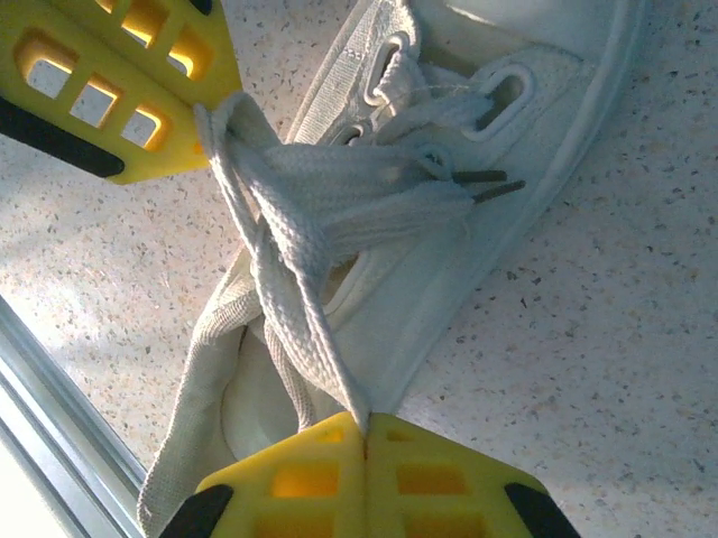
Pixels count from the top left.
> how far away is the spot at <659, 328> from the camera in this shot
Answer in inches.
It's 6.3 inches away.
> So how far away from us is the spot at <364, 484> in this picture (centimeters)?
That's 6.3 centimeters.
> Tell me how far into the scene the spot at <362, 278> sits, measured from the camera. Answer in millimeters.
About 116 millimeters.
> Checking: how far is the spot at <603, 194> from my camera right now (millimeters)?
162 millimeters or so.
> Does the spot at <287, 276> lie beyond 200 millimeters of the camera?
No
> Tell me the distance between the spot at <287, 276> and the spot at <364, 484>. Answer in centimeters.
That's roughly 4.7 centimeters.
